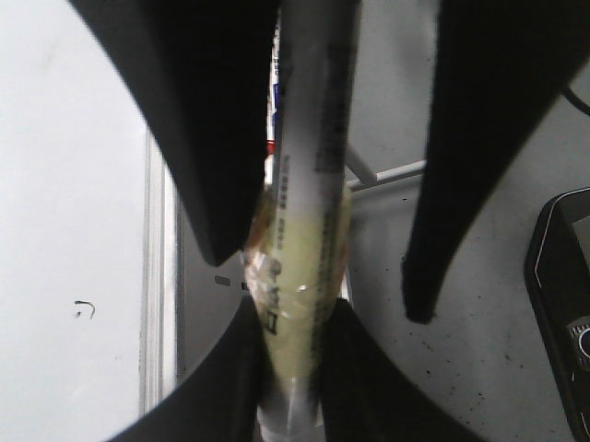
Q1. The spot at pixel x=112, y=99 or the spot at pixel x=217, y=30: which one is nearer the camera?
A1. spot at pixel x=217, y=30

Q2. Determine whether the spot at pixel x=86, y=85 is located at a distance greater than 57 centimeters from the camera. (Y/N)
A2. N

Q3. the depth at the spot at pixel x=87, y=345 in centimetres? Digits only.
A3. 23.7

Q4. In this picture, how far from the camera is the spot at pixel x=166, y=180 in centimetres? Digits only.
A4. 27.8

Q5. Need to know the nearer one: the spot at pixel x=503, y=263 or the spot at pixel x=354, y=342.
A5. spot at pixel x=354, y=342

